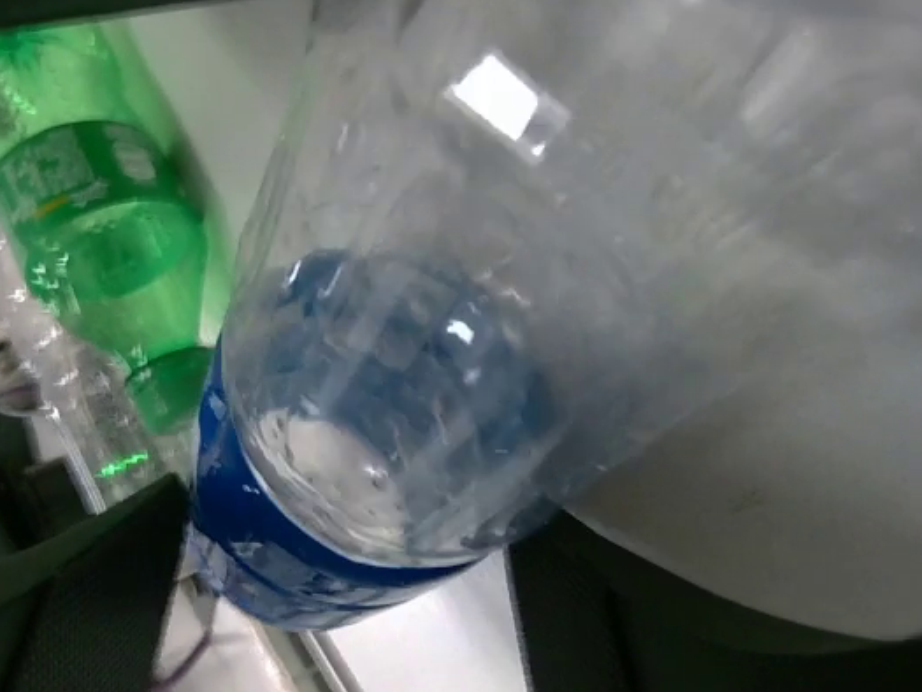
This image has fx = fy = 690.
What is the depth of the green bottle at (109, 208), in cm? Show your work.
Physical size: about 5.7 cm
Edges: (18, 254), (178, 174)
Size in pixels = sqrt((178 - 18)^2 + (254 - 174)^2) = 179 px
Depth = focal length * physical size / size in pixels = 690 * 5.7 / 179 = 22.0 cm
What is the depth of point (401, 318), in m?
0.101
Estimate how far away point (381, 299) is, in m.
0.101
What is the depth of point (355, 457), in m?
0.104
